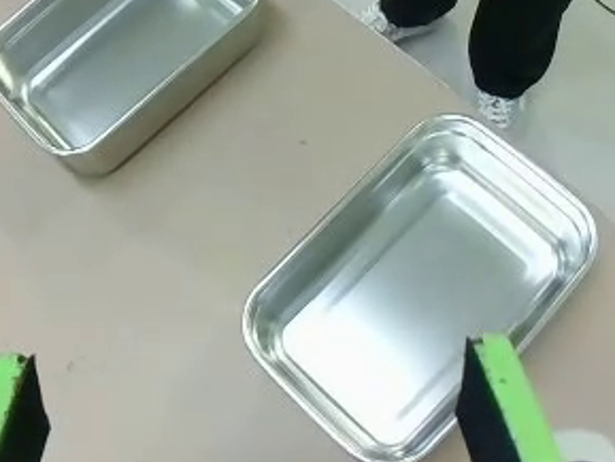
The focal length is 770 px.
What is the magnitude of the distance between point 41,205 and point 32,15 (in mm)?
136

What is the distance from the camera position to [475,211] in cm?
47.5

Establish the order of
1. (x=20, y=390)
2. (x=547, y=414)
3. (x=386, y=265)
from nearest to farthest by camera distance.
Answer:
(x=20, y=390) → (x=547, y=414) → (x=386, y=265)

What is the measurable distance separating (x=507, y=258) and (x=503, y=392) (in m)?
0.359

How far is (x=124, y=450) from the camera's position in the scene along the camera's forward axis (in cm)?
44.6

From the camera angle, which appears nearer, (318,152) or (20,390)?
(20,390)

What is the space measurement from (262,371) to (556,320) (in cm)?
18.1

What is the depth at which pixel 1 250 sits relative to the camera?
49.5 centimetres

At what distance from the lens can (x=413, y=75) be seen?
1.684 ft

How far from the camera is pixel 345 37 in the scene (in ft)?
1.731

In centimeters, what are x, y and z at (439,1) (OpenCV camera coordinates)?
(27.0, -45.1, 146.9)

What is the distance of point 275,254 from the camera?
0.480 meters

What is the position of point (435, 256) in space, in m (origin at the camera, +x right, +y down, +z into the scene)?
(0.079, 0.016, 0.471)

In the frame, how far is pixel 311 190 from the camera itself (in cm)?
49.3

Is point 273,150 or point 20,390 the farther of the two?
point 273,150

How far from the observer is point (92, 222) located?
1.634 feet

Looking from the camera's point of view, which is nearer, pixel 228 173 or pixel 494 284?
pixel 494 284

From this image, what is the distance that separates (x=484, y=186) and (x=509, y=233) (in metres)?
0.033

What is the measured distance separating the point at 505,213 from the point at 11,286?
32.4cm

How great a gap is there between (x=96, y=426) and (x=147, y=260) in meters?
0.111

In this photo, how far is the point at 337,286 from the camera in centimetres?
46.7

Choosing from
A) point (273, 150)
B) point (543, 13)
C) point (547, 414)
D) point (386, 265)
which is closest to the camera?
point (547, 414)

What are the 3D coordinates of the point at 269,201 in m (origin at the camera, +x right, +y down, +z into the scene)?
(-0.024, -0.019, 0.492)
